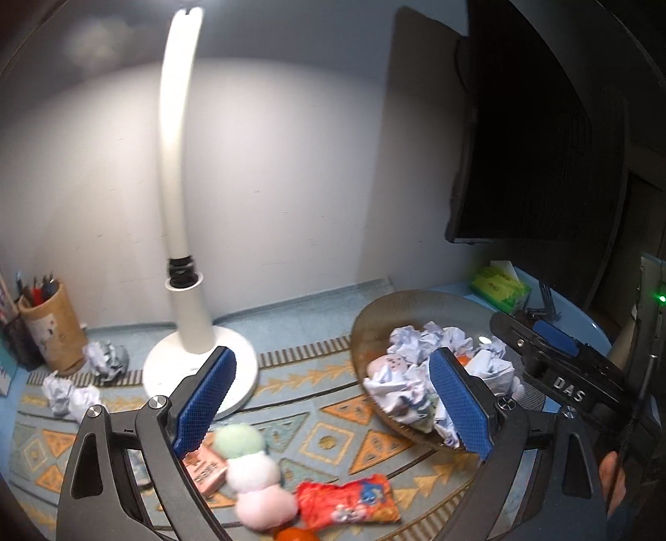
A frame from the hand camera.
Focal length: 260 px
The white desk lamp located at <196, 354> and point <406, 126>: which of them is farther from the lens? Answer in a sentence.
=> For the white desk lamp located at <196, 354> versus point <406, 126>, the deeper object is point <406, 126>.
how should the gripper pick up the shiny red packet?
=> gently, without crushing it
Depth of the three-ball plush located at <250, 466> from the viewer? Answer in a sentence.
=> From the lens, the three-ball plush located at <250, 466> is about 17.3 cm away.
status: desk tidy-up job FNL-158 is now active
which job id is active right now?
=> FNL-158
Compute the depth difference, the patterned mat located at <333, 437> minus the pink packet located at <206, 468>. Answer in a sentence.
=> The patterned mat located at <333, 437> is farther from the camera than the pink packet located at <206, 468> by 7.3 cm.
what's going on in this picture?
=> a gripper with blue pads is over a desk that has a lit lamp, a big bowl of crumpled items and some small things on a colourful cloth.
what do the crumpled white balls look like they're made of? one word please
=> paper
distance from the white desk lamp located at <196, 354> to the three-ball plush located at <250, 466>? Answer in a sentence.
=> The white desk lamp located at <196, 354> and the three-ball plush located at <250, 466> are 17.6 cm apart.
